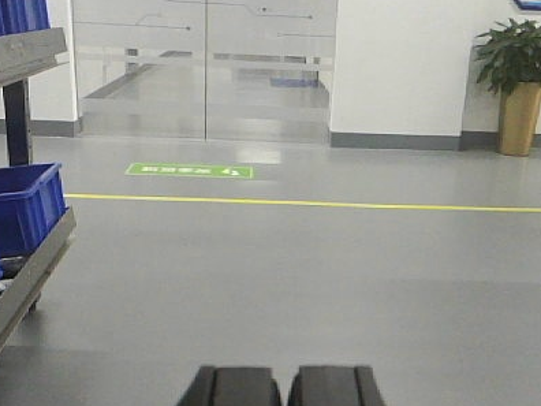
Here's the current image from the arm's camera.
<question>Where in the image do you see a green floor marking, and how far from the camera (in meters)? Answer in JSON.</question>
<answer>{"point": [189, 171], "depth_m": 4.0}</answer>
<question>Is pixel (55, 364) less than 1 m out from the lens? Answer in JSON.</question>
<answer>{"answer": false}</answer>
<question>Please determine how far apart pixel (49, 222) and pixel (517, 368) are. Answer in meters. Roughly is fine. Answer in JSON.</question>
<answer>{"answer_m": 1.4}</answer>
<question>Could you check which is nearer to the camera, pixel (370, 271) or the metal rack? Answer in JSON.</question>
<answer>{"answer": "metal rack"}</answer>
